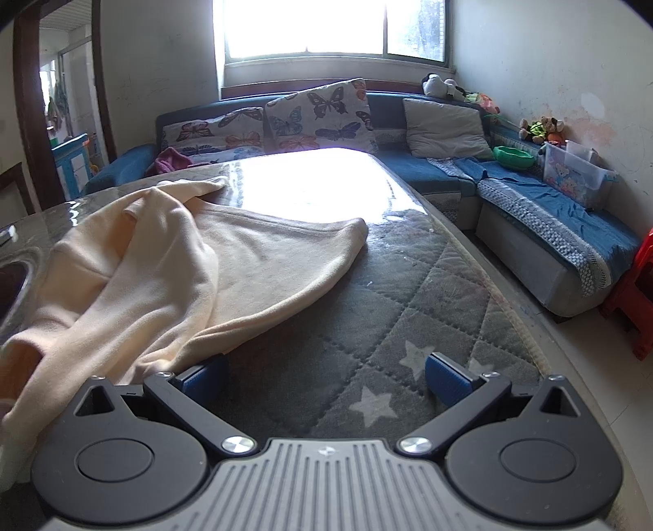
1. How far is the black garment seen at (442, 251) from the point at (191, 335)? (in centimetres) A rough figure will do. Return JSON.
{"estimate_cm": null}
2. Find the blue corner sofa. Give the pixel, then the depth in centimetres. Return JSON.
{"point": [531, 213], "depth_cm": 105}
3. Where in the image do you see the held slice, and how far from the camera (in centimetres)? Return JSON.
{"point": null, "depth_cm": null}
